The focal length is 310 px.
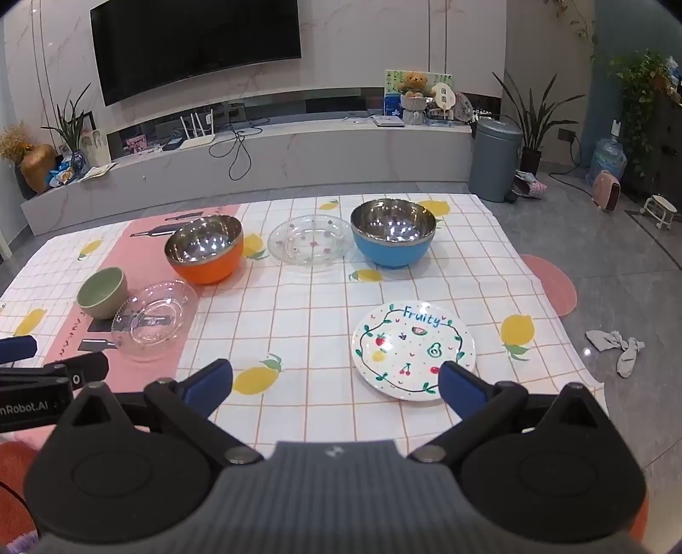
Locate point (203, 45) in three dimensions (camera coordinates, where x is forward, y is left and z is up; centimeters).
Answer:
(122.2, 70.2, 128.3)

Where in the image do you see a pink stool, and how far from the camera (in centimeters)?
(551,284), 75.0 centimeters

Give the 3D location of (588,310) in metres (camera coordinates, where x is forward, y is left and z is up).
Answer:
(0.914, -0.936, -0.083)

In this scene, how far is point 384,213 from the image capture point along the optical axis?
508 millimetres

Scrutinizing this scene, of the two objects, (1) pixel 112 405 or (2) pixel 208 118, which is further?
(2) pixel 208 118

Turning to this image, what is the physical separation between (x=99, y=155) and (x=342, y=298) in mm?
2147

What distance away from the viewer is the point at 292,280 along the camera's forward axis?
19.00 inches

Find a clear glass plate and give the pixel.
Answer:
(152,319)

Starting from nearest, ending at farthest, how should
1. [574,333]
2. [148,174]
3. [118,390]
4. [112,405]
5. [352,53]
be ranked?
[112,405] → [118,390] → [574,333] → [352,53] → [148,174]

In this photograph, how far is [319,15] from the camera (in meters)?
1.238

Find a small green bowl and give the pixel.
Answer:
[102,291]

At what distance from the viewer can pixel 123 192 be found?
1.585 metres

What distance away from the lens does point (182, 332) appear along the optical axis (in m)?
0.411

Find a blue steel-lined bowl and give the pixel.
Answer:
(391, 238)

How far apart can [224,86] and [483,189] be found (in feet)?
5.077

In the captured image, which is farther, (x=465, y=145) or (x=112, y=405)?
(x=465, y=145)

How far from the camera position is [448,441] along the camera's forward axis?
64 millimetres

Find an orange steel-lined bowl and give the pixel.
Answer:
(204, 249)

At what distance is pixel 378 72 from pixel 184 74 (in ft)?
3.551

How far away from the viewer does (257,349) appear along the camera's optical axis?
38.9 cm

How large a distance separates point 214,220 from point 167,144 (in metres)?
1.521

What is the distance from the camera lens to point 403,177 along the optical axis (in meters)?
1.661
